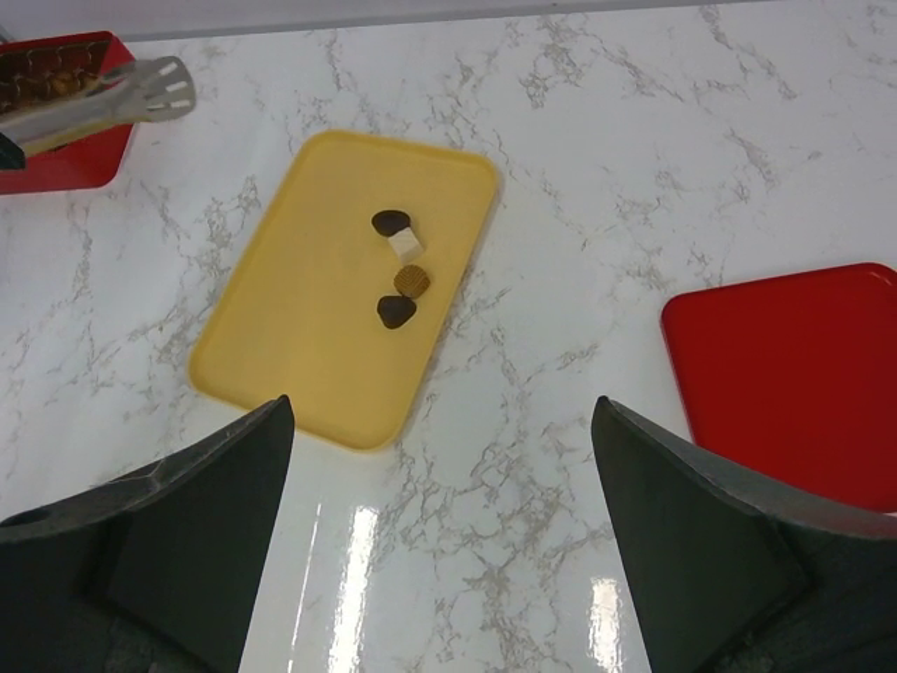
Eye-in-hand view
the yellow tray at [295, 328] offset from gripper (L/R): Left by 0.137 metres
fingertip plane to the yellow tray at [295, 328]: 0.258 metres
